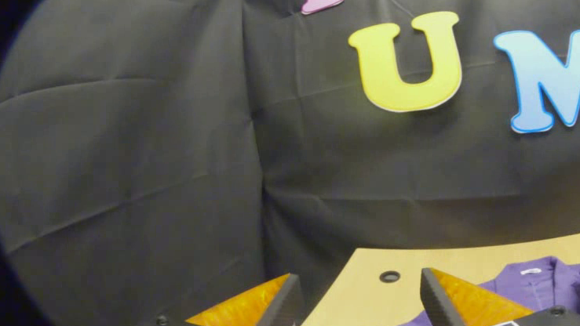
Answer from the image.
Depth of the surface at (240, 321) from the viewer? Around 9.6 cm.
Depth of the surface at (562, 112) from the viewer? Around 34.1 cm.
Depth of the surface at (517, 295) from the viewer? Around 27.9 cm.
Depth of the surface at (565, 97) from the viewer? Around 32.5 cm.
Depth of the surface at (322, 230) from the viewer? Around 92.1 cm.
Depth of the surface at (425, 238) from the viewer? Around 65.9 cm.
